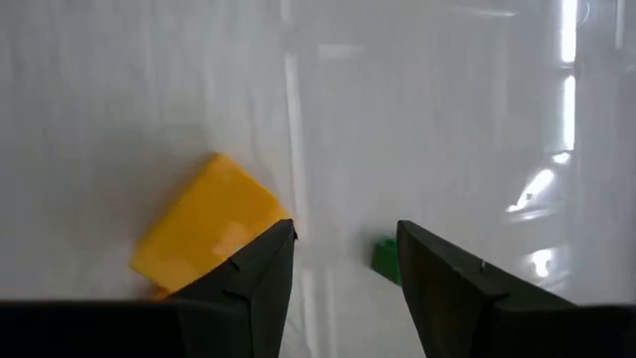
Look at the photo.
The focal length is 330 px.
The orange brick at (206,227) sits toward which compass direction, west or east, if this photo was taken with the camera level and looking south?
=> East.
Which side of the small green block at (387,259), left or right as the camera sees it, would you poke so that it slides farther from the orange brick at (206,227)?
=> Left.
